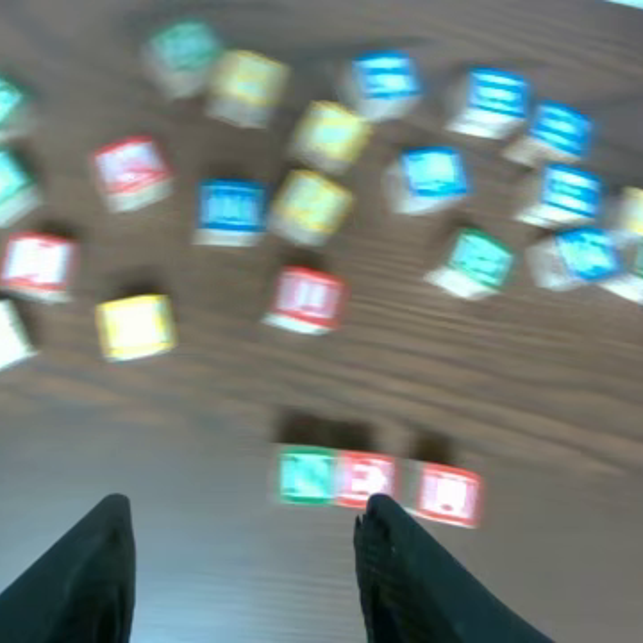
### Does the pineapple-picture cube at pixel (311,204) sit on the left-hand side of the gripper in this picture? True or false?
false

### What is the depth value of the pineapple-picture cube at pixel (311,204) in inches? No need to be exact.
13 in

